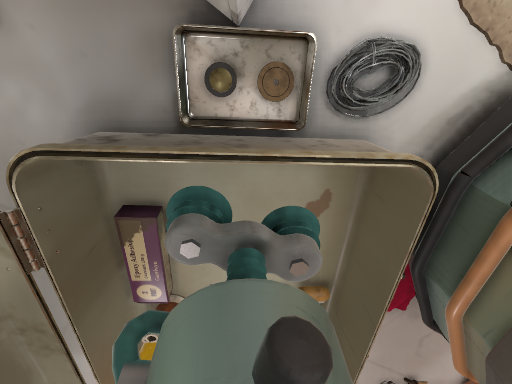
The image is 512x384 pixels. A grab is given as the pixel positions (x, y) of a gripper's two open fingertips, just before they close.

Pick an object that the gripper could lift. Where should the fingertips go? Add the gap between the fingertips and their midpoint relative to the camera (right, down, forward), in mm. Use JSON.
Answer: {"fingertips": [[199, 81], [242, 78]], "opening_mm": 55, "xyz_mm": [-45, -143, 326]}

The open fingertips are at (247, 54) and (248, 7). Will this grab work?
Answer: Yes

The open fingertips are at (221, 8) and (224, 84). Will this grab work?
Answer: Yes

